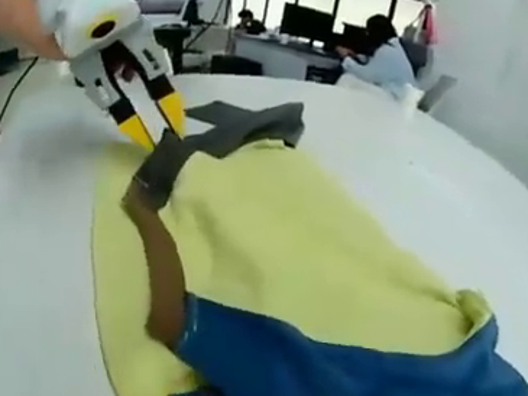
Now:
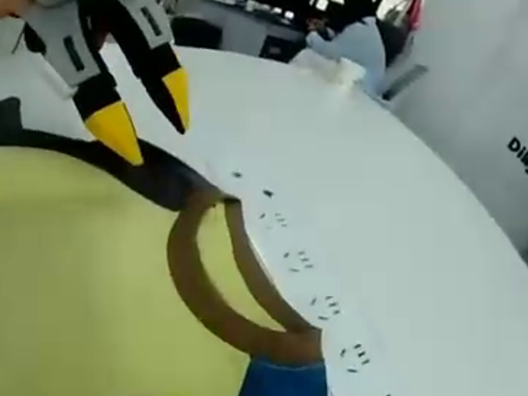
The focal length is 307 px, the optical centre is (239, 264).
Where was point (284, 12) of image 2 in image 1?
[312, 41]
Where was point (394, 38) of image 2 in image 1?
[417, 54]
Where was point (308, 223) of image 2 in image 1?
[452, 187]
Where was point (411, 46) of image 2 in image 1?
[432, 59]
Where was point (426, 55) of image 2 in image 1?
[447, 65]
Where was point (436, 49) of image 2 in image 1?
[456, 59]
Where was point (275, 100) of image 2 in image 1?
[385, 120]
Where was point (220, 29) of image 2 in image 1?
[260, 64]
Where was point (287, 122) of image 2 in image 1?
[403, 134]
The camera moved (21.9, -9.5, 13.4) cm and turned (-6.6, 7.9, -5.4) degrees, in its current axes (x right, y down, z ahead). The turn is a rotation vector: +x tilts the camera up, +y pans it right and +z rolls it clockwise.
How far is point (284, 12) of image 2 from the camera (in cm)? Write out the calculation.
Match in image 1: (312, 41)
Lens distortion: too large to triangulate
Estimated depth ≈ 202.9 cm
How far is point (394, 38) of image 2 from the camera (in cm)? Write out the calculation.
Match in image 1: (417, 54)
Lens distortion: too large to triangulate
Estimated depth ≈ 153.3 cm
